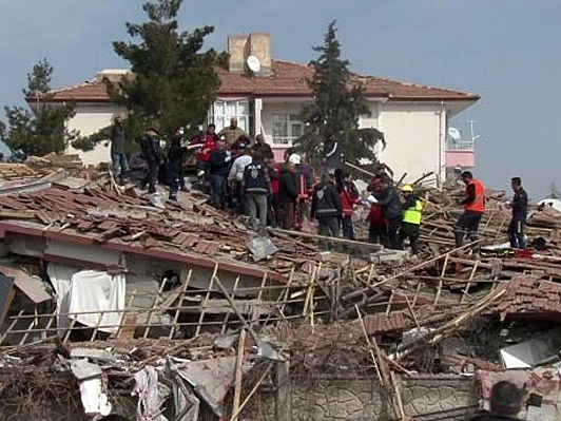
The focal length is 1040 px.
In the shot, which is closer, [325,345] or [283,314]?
[325,345]

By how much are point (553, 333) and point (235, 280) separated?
5474 mm

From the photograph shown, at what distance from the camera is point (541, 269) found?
60.2ft

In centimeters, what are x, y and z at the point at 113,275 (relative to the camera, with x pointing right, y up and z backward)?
(-298, -117, -1860)

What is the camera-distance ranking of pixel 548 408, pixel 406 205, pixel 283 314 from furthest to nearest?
pixel 406 205 → pixel 283 314 → pixel 548 408

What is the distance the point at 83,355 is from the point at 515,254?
8671mm

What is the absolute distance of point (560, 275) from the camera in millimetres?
18024

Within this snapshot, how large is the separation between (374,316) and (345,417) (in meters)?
1.93

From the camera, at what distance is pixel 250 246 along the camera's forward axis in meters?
19.4

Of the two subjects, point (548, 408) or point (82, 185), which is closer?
point (548, 408)

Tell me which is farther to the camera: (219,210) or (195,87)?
(195,87)

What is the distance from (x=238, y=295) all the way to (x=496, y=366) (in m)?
4.72

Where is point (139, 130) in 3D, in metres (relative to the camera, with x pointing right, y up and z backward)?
(-4.61, 2.63, -34.21)

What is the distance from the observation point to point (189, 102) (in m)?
35.2

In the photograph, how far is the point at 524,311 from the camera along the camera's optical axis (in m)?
16.5

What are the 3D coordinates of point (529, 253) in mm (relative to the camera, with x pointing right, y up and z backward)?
(4751, -824, -19945)

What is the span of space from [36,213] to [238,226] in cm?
436

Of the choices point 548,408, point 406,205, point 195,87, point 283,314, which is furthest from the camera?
point 195,87

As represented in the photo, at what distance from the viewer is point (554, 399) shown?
47.4ft

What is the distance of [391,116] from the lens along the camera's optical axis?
50.2 metres

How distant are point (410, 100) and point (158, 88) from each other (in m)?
18.3

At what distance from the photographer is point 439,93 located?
5009 centimetres

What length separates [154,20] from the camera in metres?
36.2
